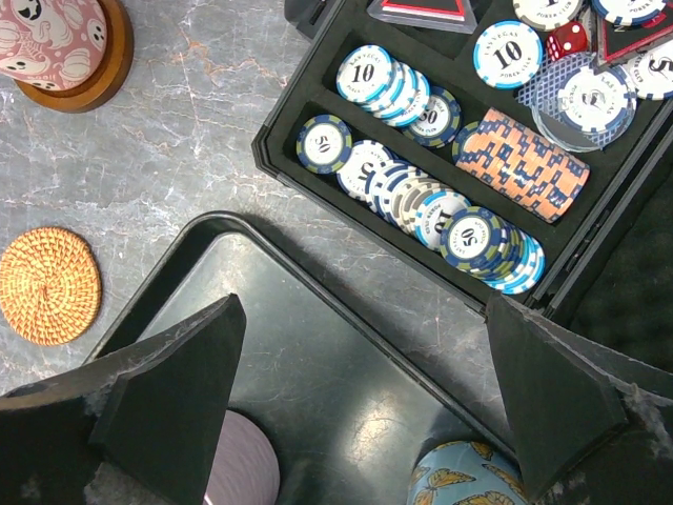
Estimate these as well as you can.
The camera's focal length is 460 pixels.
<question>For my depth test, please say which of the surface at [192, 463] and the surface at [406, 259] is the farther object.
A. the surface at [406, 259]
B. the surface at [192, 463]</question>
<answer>A.</answer>
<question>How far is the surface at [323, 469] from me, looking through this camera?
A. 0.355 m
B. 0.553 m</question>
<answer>A.</answer>
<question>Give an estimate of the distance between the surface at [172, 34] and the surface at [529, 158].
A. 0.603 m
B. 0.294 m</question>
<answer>B.</answer>
